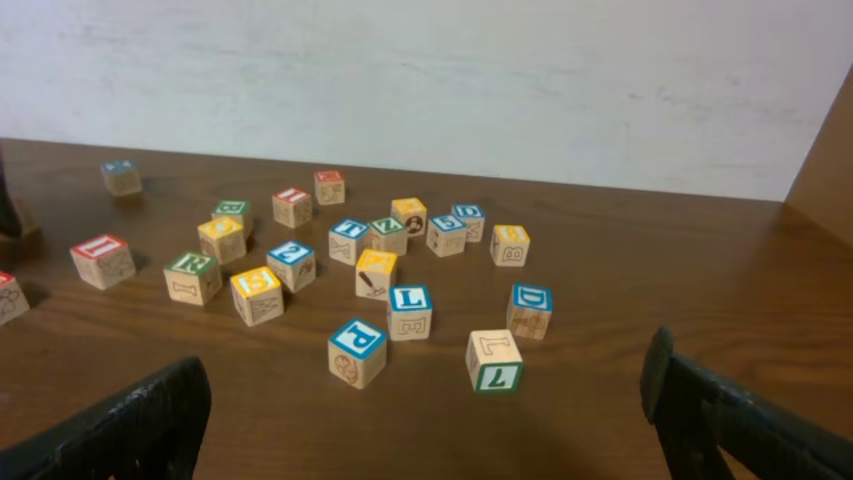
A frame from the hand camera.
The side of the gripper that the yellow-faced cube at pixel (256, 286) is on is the left.
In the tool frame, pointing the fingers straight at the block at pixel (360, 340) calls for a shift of 4 cm left and 11 cm down.
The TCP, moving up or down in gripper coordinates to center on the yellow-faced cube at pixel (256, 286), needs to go 10 cm down.
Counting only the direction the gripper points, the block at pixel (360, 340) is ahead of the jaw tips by 16 cm.
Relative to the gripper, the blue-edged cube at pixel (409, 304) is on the left.
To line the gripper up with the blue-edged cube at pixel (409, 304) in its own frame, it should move 1 cm left and 11 cm down.
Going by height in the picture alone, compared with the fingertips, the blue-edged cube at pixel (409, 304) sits higher.
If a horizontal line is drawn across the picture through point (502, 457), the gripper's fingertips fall above it.
